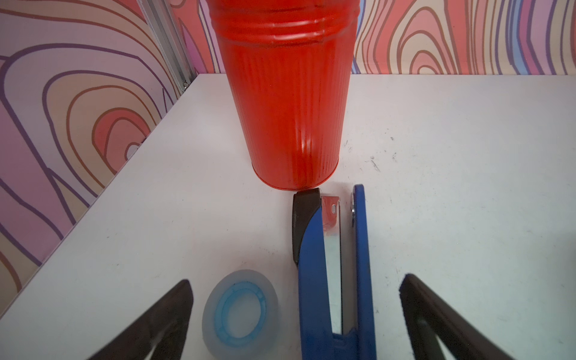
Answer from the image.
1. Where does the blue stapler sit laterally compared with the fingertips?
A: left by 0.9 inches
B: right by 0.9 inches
B
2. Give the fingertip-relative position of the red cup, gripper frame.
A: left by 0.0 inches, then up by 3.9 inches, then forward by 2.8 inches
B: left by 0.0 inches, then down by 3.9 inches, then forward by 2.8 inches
A
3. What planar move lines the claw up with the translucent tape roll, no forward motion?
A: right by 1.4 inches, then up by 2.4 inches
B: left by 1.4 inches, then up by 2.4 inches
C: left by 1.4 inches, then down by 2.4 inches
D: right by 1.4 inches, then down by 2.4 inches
C
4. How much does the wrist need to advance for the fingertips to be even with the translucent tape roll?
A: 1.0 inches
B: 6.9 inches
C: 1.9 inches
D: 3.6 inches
A
